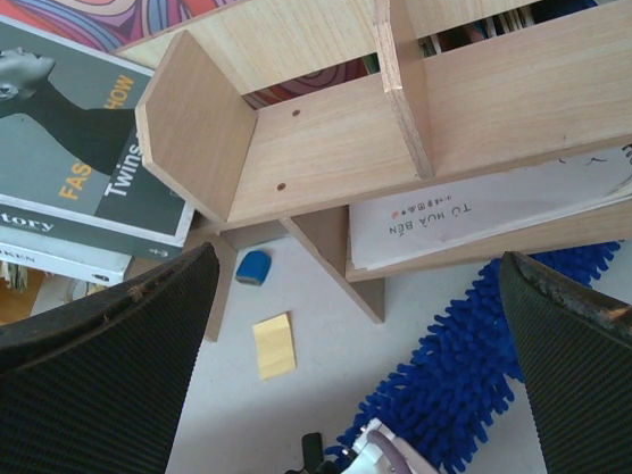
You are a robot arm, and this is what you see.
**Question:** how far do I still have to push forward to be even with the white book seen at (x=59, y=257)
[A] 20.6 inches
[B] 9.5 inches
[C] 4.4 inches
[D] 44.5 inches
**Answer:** C

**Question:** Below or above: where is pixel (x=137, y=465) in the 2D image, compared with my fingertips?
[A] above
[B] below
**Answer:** B

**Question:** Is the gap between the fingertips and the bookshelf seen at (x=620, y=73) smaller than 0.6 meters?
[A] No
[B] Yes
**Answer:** B

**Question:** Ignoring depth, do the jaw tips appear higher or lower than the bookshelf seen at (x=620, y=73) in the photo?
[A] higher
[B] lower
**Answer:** B

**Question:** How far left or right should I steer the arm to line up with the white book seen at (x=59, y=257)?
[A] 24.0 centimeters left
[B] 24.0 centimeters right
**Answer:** A

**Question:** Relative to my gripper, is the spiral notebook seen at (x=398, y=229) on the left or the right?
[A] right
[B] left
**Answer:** A

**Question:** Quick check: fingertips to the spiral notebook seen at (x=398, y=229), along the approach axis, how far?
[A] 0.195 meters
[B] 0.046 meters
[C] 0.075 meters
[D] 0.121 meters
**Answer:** A

